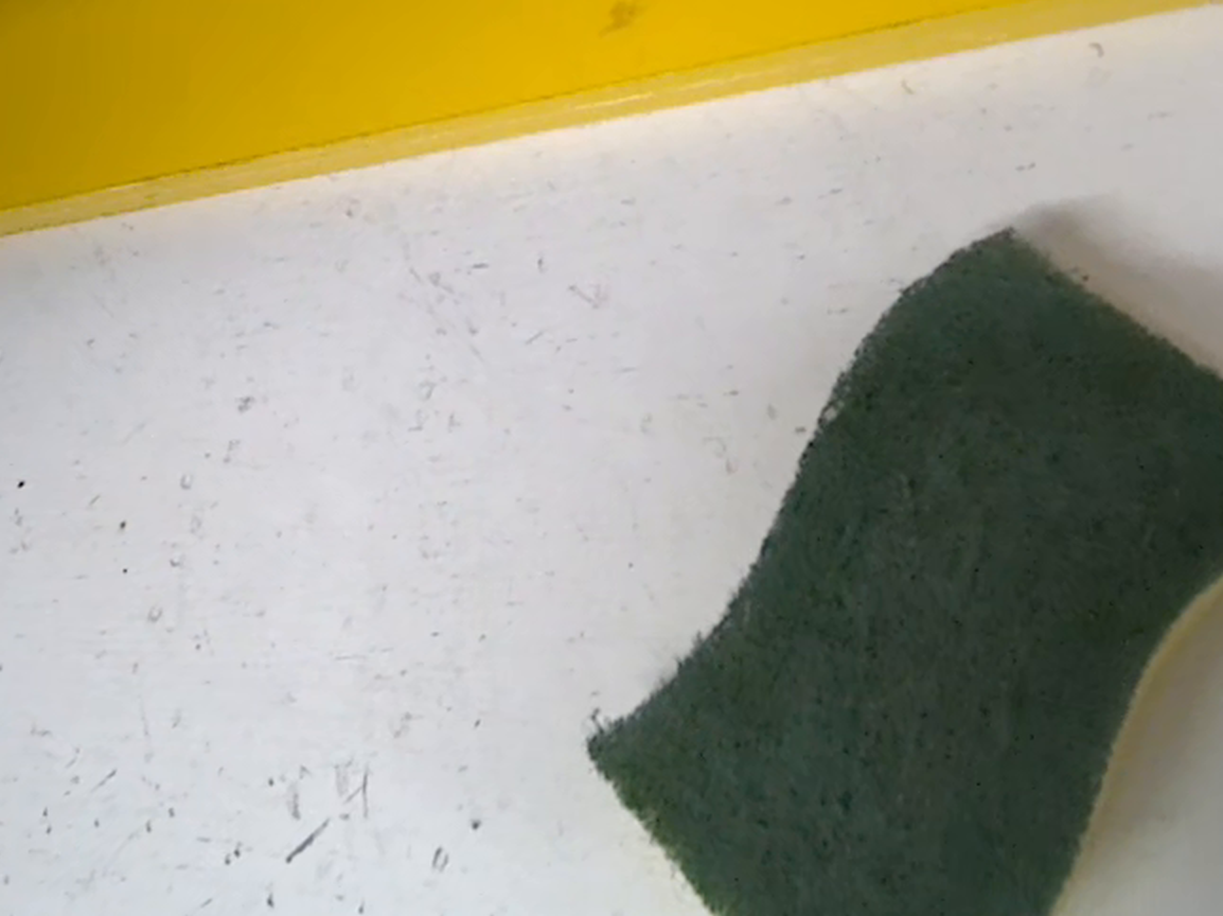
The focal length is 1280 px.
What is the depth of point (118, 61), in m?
0.350
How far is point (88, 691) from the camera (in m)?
0.294
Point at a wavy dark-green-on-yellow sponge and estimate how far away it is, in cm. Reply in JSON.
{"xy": [1045, 475], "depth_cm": 20.0}
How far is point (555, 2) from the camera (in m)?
0.290
